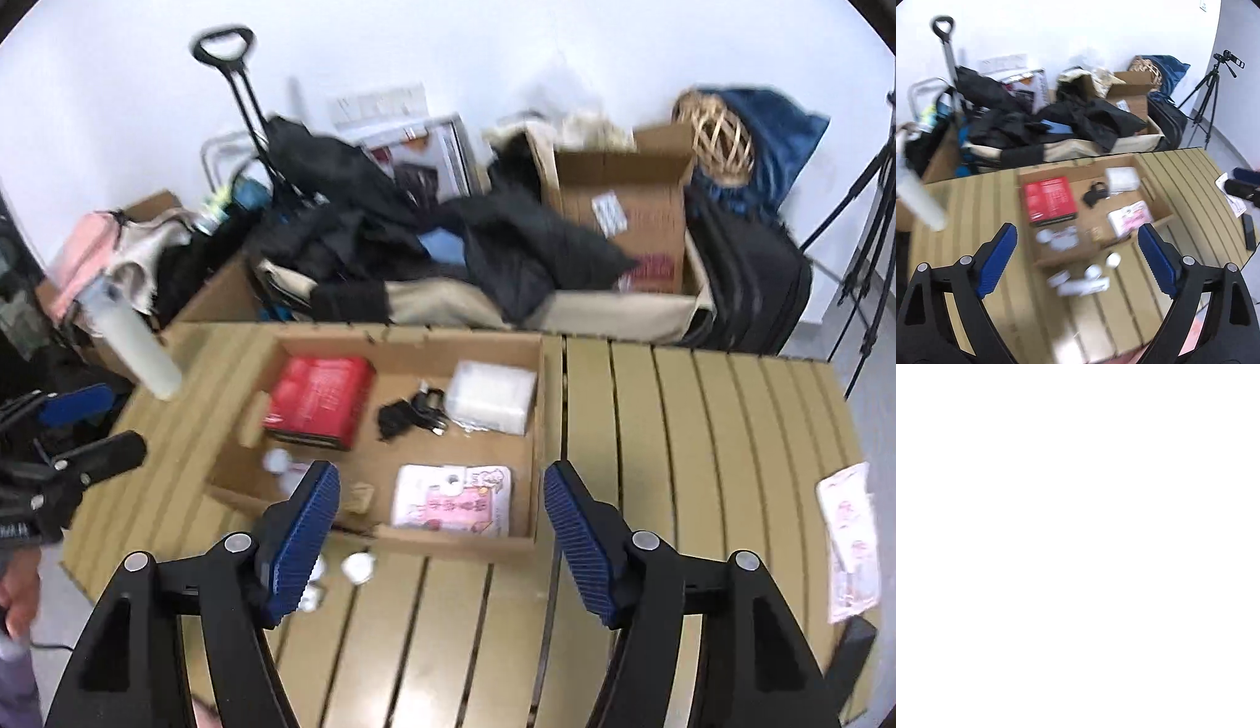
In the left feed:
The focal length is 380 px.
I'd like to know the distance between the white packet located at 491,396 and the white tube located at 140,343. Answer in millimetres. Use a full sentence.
distance from the white packet located at 491,396 to the white tube located at 140,343 is roughly 496 mm
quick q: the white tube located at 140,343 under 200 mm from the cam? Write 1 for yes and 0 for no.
0
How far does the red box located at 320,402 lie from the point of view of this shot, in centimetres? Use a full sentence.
The red box located at 320,402 appears at a camera distance of 39.9 cm.
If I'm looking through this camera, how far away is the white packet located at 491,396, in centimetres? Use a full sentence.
Looking through the camera, the white packet located at 491,396 is about 37.3 cm away.
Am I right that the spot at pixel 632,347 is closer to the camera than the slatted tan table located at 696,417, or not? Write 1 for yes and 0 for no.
0
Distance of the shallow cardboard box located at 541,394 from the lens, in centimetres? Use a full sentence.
The camera sees the shallow cardboard box located at 541,394 at a depth of 34.4 cm.
